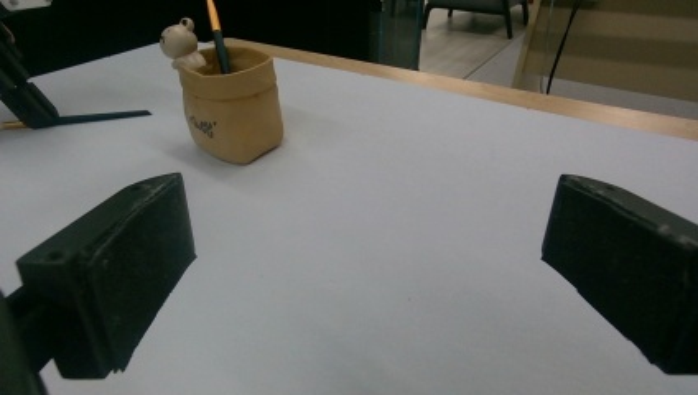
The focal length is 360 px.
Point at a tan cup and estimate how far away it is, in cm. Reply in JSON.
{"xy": [231, 101], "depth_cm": 26.5}
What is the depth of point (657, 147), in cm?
29.8
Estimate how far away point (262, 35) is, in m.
1.589
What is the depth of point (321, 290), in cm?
19.7
